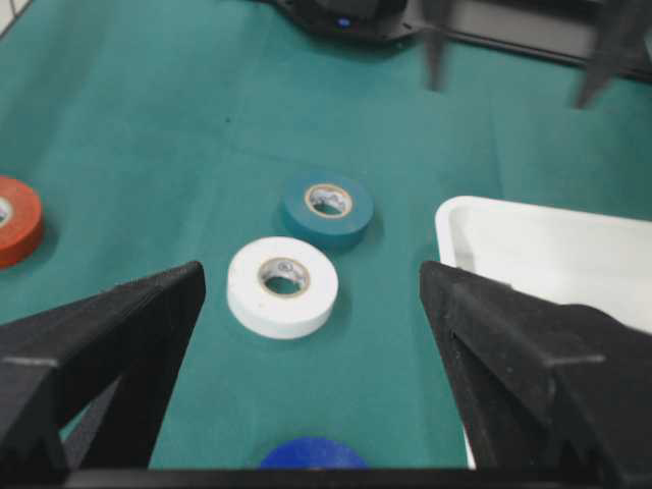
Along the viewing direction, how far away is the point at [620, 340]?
approximately 0.095 m
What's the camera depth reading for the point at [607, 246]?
approximately 0.516 m
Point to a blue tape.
[311, 452]
